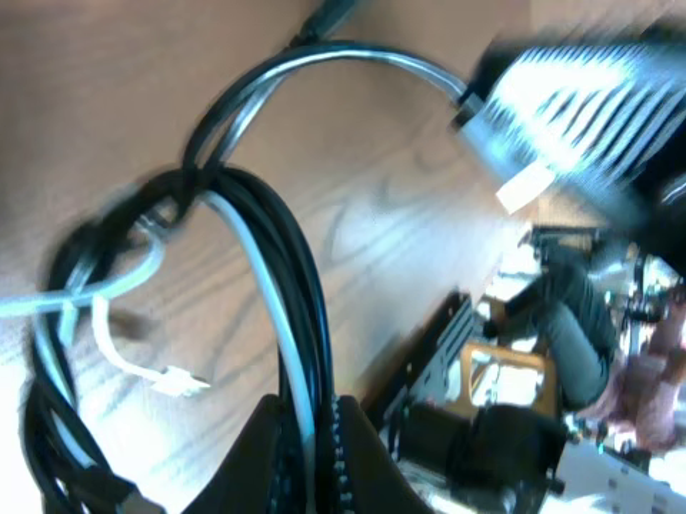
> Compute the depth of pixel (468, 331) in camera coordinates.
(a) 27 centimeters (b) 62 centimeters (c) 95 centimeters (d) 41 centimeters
(b)
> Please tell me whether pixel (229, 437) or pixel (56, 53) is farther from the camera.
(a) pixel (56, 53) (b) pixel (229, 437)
(b)
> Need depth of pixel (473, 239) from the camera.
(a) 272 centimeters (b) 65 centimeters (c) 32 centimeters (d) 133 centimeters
(b)
